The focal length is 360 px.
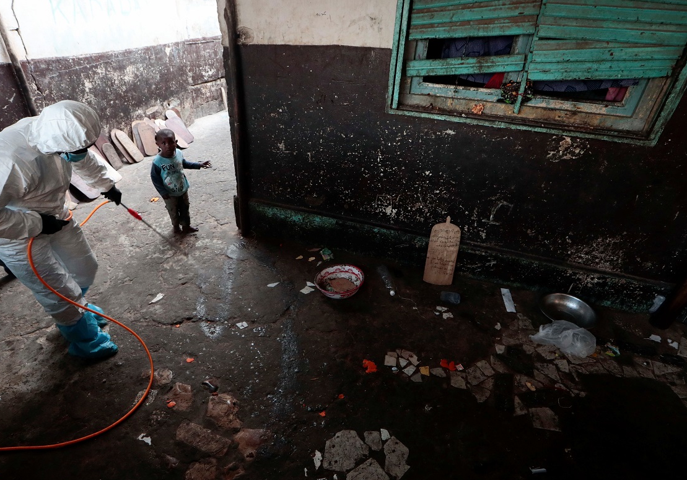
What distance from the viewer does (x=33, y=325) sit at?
10.6 ft

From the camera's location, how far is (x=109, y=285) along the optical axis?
3.72 metres

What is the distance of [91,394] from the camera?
2.70 metres

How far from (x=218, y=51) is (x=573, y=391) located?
1004 centimetres

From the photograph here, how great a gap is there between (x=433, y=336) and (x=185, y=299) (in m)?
2.49

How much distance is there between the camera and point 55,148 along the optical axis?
7.76ft

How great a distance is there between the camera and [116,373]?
2.87 metres

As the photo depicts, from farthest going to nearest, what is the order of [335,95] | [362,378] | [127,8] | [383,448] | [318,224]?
[127,8], [318,224], [335,95], [362,378], [383,448]

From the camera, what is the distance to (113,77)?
621 centimetres

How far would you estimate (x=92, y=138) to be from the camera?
2.50 m

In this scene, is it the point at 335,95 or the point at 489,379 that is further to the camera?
the point at 335,95

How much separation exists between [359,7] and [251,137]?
1728mm

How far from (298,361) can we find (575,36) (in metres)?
3.35

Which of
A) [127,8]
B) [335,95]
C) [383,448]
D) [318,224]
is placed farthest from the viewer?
[127,8]

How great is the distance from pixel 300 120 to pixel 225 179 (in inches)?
112

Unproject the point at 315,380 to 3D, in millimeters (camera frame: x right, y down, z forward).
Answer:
(-233, 1158, 2894)

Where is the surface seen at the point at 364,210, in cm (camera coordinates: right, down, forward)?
(24, -33, 403)

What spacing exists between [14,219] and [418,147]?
3218 mm

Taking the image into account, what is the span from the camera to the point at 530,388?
9.42 feet

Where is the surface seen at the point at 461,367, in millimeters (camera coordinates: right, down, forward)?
(1006, 1096, 3032)

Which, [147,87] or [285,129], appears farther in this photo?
[147,87]

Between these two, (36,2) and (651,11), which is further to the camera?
(36,2)

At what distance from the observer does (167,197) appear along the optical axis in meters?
4.29
